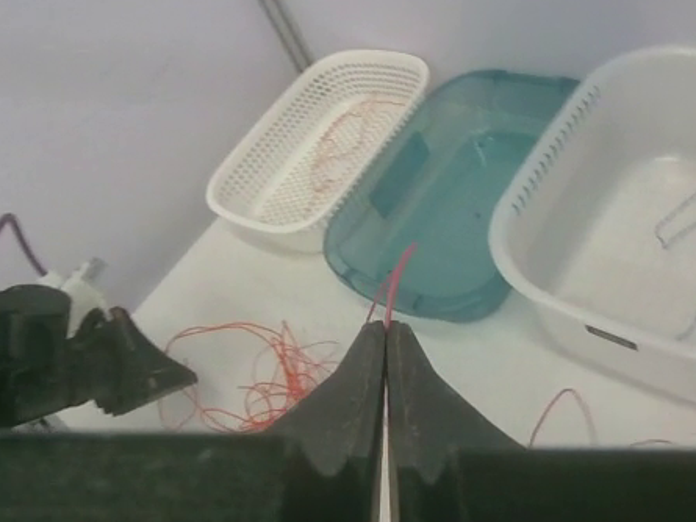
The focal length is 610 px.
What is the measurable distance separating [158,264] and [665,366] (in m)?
0.779

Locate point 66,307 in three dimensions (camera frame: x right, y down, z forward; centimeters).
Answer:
(-24.4, 4.0, 54.5)

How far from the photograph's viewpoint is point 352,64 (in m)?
0.985

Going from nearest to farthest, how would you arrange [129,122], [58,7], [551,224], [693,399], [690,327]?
[693,399], [690,327], [551,224], [58,7], [129,122]

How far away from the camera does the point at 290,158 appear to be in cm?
100.1

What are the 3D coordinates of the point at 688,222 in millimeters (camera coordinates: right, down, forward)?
(379, -43, 651)

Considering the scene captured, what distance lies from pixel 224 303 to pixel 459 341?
35.4 cm

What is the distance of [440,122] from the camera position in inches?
33.61

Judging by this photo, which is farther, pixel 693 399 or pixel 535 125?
pixel 535 125

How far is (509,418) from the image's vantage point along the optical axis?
0.610 meters

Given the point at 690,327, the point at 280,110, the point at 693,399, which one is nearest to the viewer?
the point at 693,399

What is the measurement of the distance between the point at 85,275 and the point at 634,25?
2.088 ft

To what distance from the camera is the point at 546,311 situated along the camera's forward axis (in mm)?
562

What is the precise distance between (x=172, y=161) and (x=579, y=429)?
0.720 metres

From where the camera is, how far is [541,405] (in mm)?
603

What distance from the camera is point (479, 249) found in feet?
2.480

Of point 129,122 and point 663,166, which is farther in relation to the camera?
point 129,122

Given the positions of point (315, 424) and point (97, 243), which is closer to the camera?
point (315, 424)

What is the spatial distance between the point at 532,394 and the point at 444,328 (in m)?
0.132

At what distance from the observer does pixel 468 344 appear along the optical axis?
679 millimetres

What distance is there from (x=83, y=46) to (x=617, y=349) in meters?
0.763

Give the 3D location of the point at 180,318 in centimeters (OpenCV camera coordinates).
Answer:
(-23.8, 8.2, 89.0)

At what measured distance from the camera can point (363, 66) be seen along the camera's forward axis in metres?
0.977
